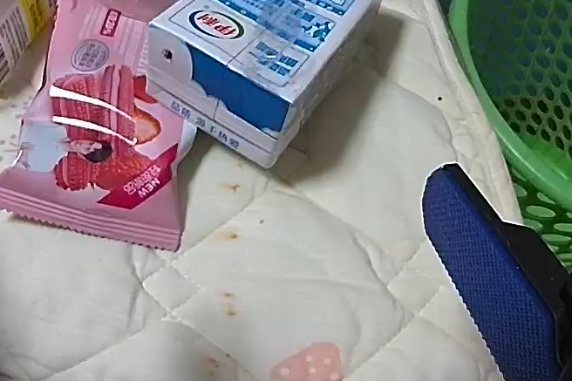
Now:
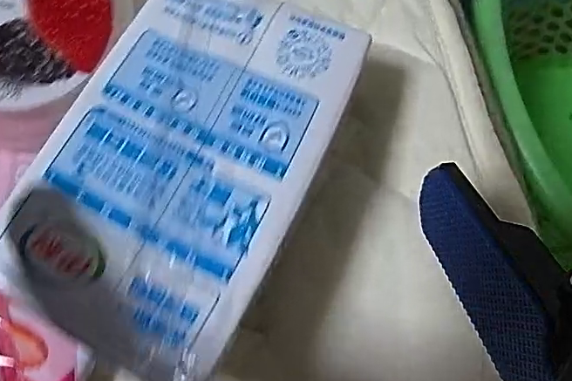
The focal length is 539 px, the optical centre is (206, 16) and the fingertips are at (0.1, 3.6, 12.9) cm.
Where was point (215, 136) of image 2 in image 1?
out of view
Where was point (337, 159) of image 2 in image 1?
[358, 62]
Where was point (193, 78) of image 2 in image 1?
out of view
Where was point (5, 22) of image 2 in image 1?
out of view
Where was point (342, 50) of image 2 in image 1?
out of view
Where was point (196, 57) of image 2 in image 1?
out of view
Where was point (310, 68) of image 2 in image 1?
out of view
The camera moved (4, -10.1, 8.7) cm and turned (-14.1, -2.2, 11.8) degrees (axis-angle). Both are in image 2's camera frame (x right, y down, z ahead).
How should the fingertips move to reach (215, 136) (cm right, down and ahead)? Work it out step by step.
Match in image 1: out of view, so can't triangulate
Estimated depth ≈ 12.5 cm
Right of the camera = (x − centre x) × depth / focal length = (215 − 206) × 12.5 / 539 = 0.2 cm
Down from the camera = (y − centre y) × depth / focal length = (136 − 16) × 12.5 / 539 = 2.8 cm
Offset = (right, down, depth) − fingertips = (0.2, 2.8, 12.5) − (0.1, 3.6, 12.9) = (0.1, -0.8, -0.4) cm
Would the fingertips close on that exact spot? yes
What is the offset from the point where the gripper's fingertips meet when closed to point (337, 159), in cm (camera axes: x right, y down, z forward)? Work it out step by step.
Match in image 1: (358, 62)
Lens distortion: small
Corrected for the turn = (358, 62) rotated by (14.1, 2.2, -11.8) degrees = (376, -106)
Shift in y = -106 − 159 = -265 px
Pixels from centre = -106 − 16 = -122 px
Depth = (focal length × move down − pixels from centre × move ahead) / shift = (539 × (-10.1) − (-122) × 8.7) / (-265) = (-5443.9 − (-1061.4)) / (-265) = -4382.5 / (-265) = 16.5 cm
Right of the camera ≈ 4.2 cm
Down from the camera ≈ 4.6 cm
Offset = (right, down, depth) − fingertips = (4.2, 4.6, 16.5) − (0.1, 3.6, 12.9) = (4.1, 1.0, 3.6) cm
Would the fingertips close on that exact spot? no
